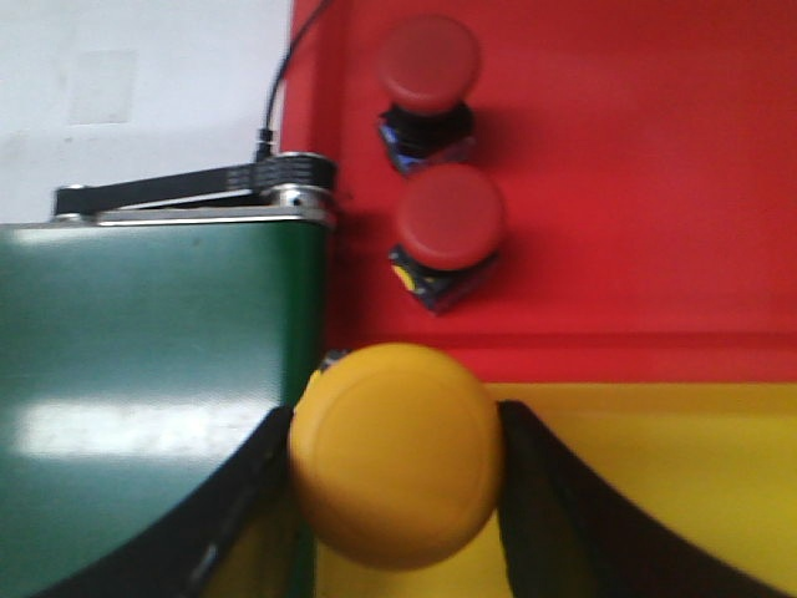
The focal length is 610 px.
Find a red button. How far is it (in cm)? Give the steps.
Location: (430, 61)
Endpoints: (389, 35), (466, 90)
Span in the image = sqrt((466 - 389)**2 + (90 - 35)**2) = 95 px
Actual span ~ 3.6 cm
Distance from the camera = focal length * actual span / span in the image = 610 * 3.6 / 95 = 23.1 cm
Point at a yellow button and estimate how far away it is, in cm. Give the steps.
Location: (396, 447)
Endpoints: (386, 344), (406, 567)
Span in the image = sqrt((406 - 386)**2 + (567 - 344)**2) = 224 px
Actual span ~ 3.6 cm
Distance from the camera = focal length * actual span / span in the image = 610 * 3.6 / 224 = 9.8 cm
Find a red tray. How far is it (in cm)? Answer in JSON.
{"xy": [638, 121], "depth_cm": 29.8}
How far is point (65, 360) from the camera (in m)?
0.21
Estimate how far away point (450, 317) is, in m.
0.28
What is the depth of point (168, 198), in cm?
23.1
